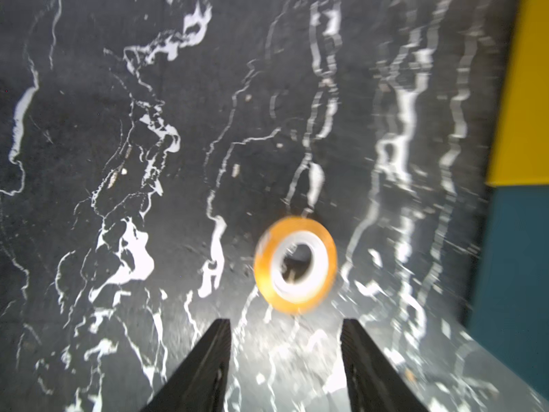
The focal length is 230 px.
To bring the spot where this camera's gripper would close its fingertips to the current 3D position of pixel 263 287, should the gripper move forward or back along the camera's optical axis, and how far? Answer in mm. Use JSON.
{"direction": "forward", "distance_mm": 53}

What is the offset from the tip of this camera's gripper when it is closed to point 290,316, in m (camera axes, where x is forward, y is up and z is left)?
(0.063, -0.022, -0.005)

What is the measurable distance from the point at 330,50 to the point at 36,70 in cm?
19.2

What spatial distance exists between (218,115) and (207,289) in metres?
0.109

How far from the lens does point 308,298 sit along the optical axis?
151mm

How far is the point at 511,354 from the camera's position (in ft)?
0.401

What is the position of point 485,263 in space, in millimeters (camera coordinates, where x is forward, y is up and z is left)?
(144, -36, -139)

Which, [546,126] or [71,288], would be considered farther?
[71,288]

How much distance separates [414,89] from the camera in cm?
14.9

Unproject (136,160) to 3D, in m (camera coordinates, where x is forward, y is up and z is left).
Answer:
(0.158, 0.029, 0.091)

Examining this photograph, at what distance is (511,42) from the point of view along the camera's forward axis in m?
0.145

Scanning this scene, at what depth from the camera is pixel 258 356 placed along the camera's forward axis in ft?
0.527

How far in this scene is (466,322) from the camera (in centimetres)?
15.5

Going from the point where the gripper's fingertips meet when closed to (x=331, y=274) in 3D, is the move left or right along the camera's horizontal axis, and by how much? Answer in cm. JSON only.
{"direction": "right", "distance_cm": 3.2}

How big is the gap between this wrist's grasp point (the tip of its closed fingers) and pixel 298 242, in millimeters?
63

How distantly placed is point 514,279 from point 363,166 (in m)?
0.105

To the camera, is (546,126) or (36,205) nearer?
(546,126)

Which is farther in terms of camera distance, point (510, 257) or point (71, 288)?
point (71, 288)

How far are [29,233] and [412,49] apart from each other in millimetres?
280

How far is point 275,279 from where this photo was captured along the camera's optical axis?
149 mm

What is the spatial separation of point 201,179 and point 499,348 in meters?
0.205

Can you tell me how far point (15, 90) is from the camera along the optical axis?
0.520 ft

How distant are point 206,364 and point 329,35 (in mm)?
179

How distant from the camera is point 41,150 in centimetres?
16.0

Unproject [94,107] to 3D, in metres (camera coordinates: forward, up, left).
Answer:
(0.157, 0.060, 0.117)
